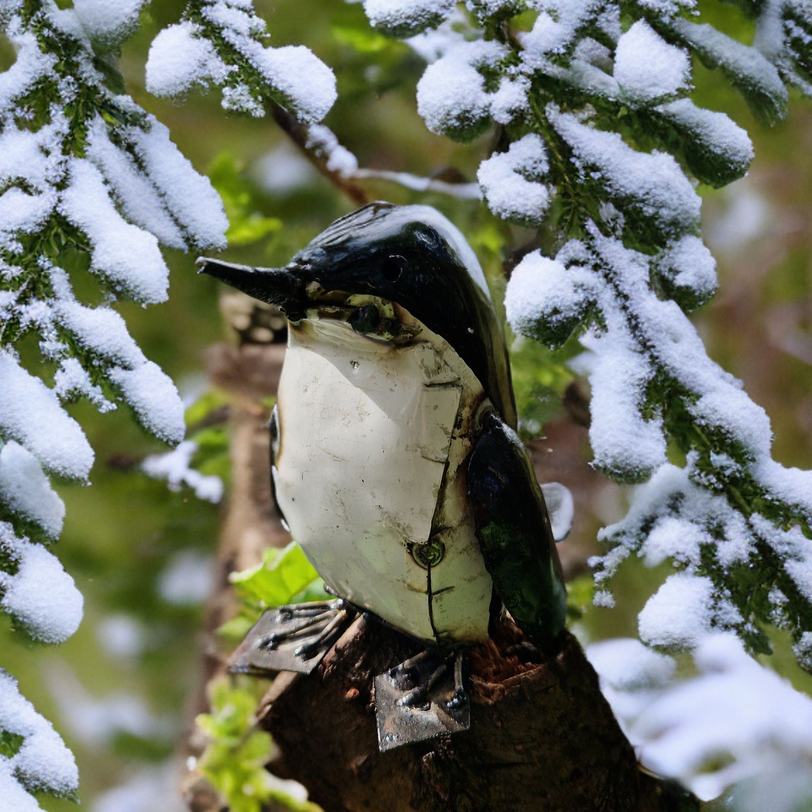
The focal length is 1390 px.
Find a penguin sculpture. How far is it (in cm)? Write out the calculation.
Pixel: (399, 462)
Edges: (366, 206), (435, 734)
Span in pixels = √((435 − 366)² + (734 − 206)²) = 532 px
Physical span ≈ 27.0 cm
Depth = focal length × physical span ÷ span in pixels = 1390 × 27.0 ÷ 532 = 70.5 cm
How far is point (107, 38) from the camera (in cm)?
74.0
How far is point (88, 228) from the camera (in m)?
0.724
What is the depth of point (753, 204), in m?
0.947
